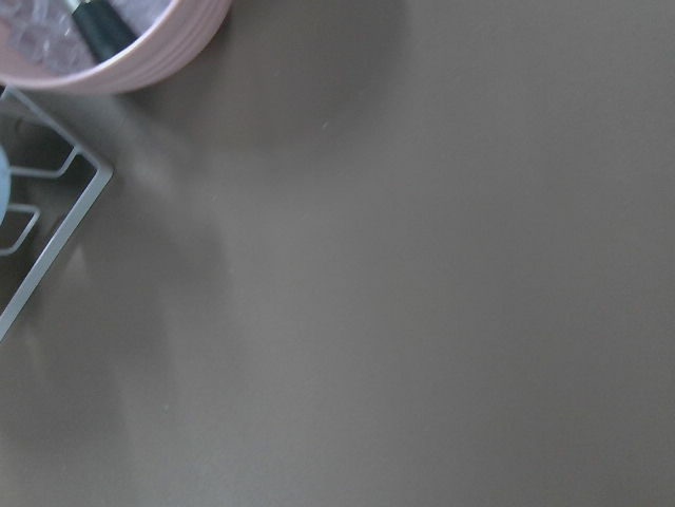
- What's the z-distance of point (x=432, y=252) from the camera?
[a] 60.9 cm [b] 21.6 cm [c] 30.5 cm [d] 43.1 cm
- [c]
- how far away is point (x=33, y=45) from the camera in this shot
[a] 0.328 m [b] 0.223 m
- [a]
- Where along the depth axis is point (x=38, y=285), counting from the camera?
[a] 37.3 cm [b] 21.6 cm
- [a]
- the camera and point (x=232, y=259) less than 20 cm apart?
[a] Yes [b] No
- [b]
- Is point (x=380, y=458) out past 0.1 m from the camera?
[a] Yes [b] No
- [a]
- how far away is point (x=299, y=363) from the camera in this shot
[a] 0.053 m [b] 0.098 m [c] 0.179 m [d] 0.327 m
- [d]
